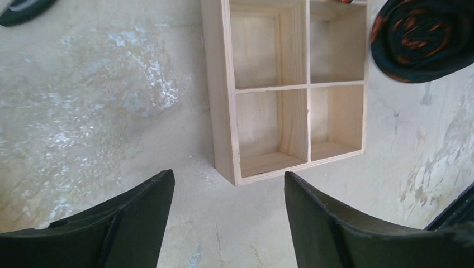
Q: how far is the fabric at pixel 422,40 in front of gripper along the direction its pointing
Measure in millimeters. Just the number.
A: 85
